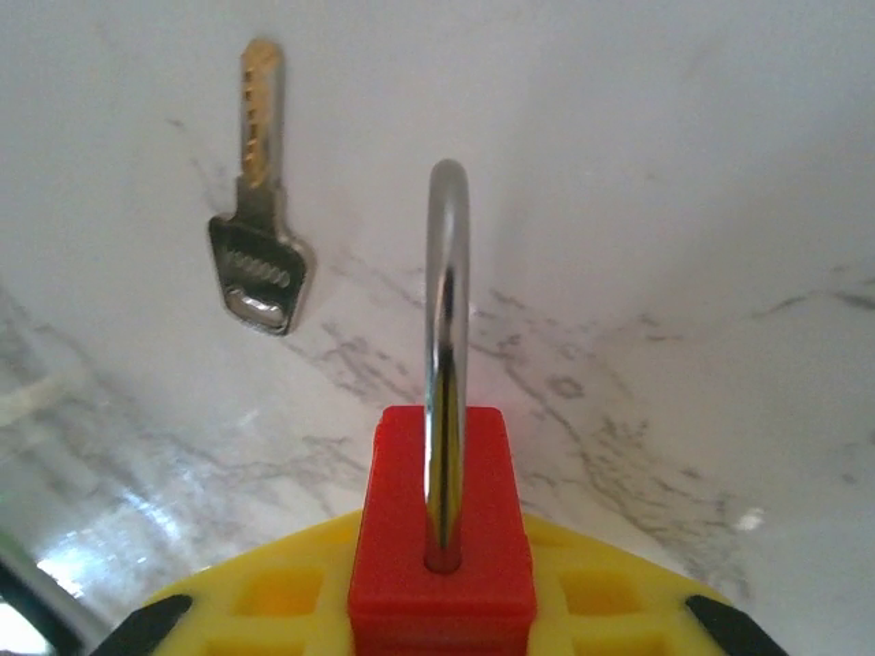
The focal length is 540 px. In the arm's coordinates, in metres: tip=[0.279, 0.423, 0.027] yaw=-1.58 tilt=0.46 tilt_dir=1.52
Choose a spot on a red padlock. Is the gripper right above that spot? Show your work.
Red padlock: at (438, 533)
Going straight down, the gripper lands at: (473, 492)
Error right in the picture ≈ 0.011 m, ignoring height (the point only appears left of the landing spot because of the viewpoint)
Error up in the picture ≈ 0.025 m, ignoring height (the point only appears below the landing spot because of the viewpoint)
Picture right, in the arm's axes = (cos(yaw), sin(yaw)) = (cos(-1.58), sin(-1.58)) = (-0.009, -1.000)
Picture up, in the arm's axes = (-sin(yaw), cos(yaw)) = (1.000, -0.009)
Move = error right * picture right + error up * picture up = 0.011 * (-0.009, -1.000) + 0.025 * (1.000, -0.009) = (0.025, -0.011) m
Target = tip + move = (0.279, 0.423) + (0.025, -0.011) = (0.304, 0.412) m
Distance to move = sqrt(0.025^2 + (-0.011)^2) = 0.027 m
Lined up (within 0.02 m)? 0.027 >= 0.02, so no
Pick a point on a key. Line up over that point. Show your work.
Key: at (257, 219)
Going straight down, the gripper lands at: (473, 492)
Error right in the picture ≈ -0.042 m
Error up in the picture ≈ 0.051 m
Picture right, in the arm's axes = (cos(yaw), sin(yaw)) = (cos(-1.58), sin(-1.58)) = (-0.009, -1.000)
Picture up, in the arm's axes = (-sin(yaw), cos(yaw)) = (1.000, -0.009)
Move = error right * picture right + error up * picture up = -0.042 * (-0.009, -1.000) + 0.051 * (1.000, -0.009) = (0.051, 0.042) m
Target = tip + move = (0.279, 0.423) + (0.051, 0.042) = (0.330, 0.465) m
Distance to move = sqrt(0.051^2 + 0.042^2) = 0.066 m
Already lined up (within 0.02 m)? 0.066 >= 0.02, so no
